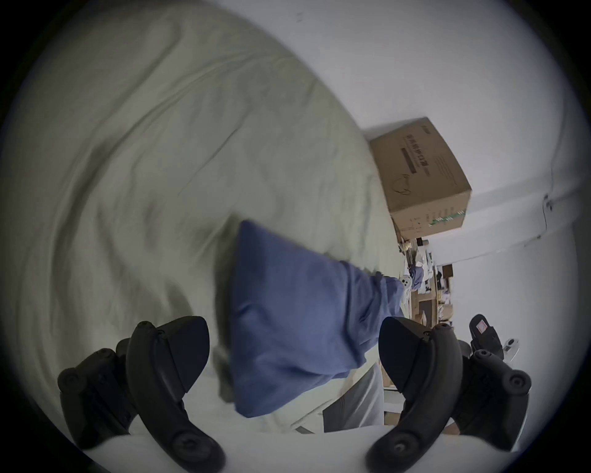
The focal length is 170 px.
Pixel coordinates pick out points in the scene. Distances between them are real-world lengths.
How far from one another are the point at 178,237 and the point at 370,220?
466 millimetres

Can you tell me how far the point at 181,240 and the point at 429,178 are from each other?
3.477 ft

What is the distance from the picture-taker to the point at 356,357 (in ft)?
0.688

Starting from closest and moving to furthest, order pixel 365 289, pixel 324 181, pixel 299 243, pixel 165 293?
pixel 165 293 → pixel 299 243 → pixel 365 289 → pixel 324 181

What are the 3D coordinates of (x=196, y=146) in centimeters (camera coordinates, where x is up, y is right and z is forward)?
(8.5, -9.3, 13.2)

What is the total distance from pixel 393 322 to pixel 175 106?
0.831 ft

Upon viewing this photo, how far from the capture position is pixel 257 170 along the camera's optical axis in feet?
0.608

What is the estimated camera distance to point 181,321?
69mm

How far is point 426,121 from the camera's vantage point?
77.1 centimetres

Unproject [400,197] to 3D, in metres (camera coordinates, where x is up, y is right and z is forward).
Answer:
(0.218, 0.565, 0.829)

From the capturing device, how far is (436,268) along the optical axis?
2.017 meters

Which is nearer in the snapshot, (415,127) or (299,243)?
(299,243)

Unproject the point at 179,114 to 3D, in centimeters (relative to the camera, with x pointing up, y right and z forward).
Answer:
(12.1, -11.5, 11.9)

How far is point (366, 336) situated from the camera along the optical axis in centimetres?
24.9

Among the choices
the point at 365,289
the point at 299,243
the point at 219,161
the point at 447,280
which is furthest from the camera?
the point at 447,280

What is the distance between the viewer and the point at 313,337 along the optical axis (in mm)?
167

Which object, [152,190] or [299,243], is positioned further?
[299,243]

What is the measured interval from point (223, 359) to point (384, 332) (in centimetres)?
11.9

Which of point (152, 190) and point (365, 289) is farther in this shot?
point (365, 289)

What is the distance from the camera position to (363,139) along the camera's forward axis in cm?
89.4

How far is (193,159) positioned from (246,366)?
0.596ft

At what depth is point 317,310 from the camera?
0.179m

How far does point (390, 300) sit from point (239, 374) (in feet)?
1.158
